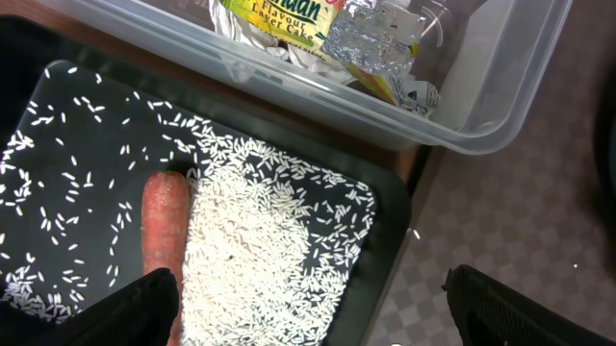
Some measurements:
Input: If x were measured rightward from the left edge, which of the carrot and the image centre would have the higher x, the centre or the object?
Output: The centre
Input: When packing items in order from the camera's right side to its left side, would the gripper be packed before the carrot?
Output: Yes
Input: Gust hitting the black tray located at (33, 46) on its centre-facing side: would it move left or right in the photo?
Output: Left
